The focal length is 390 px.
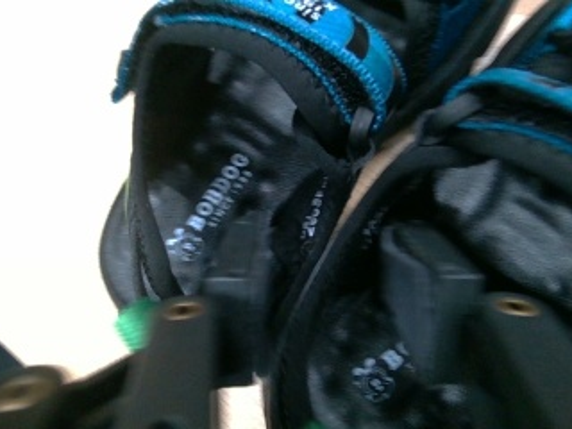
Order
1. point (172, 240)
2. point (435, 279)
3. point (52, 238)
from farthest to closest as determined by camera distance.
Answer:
point (52, 238)
point (172, 240)
point (435, 279)

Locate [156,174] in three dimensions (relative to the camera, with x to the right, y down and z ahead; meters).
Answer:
(-0.042, -0.013, 0.127)

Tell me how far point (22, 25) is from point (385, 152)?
0.603ft

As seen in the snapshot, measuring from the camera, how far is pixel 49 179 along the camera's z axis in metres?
0.176

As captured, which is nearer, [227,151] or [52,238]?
[227,151]

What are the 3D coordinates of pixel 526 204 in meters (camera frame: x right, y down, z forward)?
(0.059, -0.002, 0.093)

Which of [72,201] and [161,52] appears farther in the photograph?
[72,201]

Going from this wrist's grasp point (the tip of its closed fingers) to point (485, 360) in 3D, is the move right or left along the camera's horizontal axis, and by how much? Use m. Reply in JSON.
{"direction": "right", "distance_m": 0.020}

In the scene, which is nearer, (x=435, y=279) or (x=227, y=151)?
(x=435, y=279)

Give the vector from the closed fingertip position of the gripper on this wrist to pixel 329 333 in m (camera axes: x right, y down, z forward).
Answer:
(0.002, 0.028, 0.000)

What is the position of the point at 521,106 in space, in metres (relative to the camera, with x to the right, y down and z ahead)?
(0.055, -0.025, 0.089)

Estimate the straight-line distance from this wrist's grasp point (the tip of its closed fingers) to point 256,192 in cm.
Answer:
2.7

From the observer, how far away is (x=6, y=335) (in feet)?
0.558

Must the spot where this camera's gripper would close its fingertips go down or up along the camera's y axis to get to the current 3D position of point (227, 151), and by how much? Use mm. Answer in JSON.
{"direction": "up", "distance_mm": 27}

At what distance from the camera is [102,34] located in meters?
0.179

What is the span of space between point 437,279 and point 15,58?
0.706 ft

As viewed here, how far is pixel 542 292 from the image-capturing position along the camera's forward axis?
8.1 centimetres

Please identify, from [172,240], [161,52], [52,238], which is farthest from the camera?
[52,238]

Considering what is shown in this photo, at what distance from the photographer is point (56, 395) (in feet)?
0.171

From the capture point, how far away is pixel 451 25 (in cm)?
11.1

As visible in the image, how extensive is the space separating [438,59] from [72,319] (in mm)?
171

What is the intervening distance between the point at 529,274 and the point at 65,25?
0.698ft

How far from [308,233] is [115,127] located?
11.5cm

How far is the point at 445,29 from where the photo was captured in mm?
110

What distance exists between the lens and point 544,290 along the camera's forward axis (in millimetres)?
81

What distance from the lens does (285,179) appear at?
0.401ft

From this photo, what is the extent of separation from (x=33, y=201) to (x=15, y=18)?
0.092m
